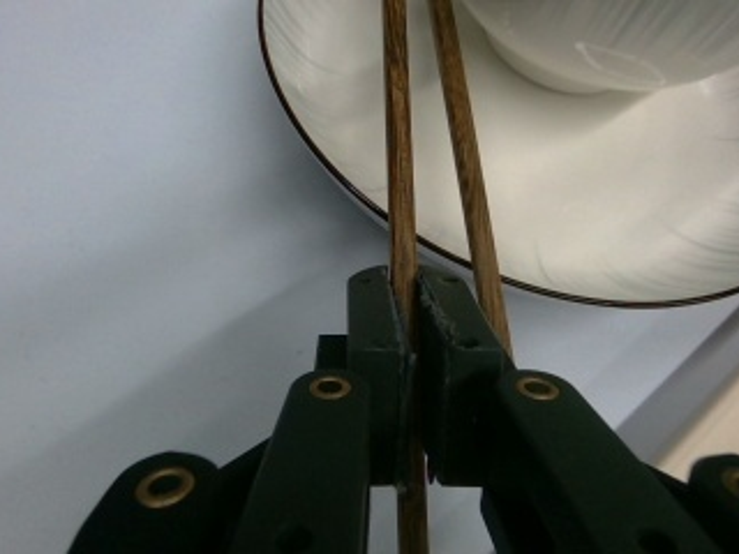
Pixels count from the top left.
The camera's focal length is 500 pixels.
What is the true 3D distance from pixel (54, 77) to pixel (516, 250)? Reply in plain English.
Best guess: 16 cm.
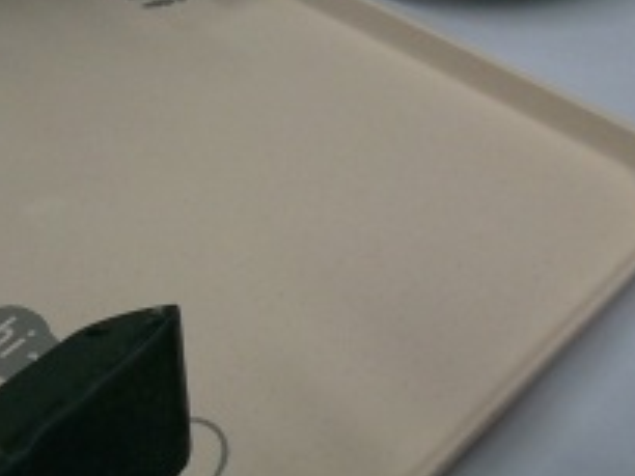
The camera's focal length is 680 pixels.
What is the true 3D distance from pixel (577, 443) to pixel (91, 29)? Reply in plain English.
Best guess: 27 cm.
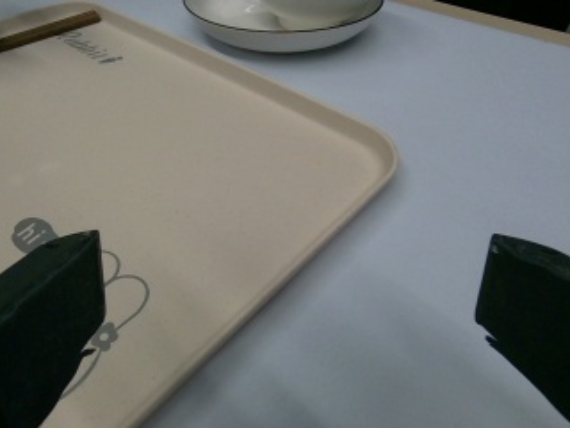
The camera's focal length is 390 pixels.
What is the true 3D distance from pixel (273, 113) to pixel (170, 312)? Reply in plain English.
Best guess: 16 cm.
